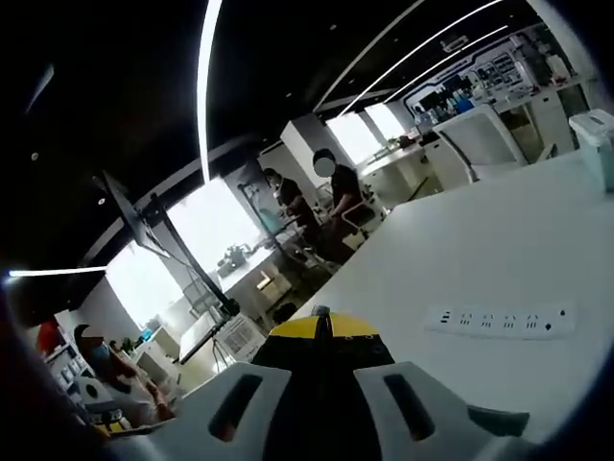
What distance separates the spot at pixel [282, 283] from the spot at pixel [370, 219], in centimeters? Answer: 177.1cm
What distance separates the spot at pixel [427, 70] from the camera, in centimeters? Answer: Roughly 420.1cm from the viewpoint.
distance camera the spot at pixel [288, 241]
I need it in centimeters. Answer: The camera is 221.5cm from the spot at pixel [288, 241].
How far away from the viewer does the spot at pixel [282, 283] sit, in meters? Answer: Maybe 3.052m.
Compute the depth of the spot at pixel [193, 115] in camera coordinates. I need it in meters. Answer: Close to 2.176m.
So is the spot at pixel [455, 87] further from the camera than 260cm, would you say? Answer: yes
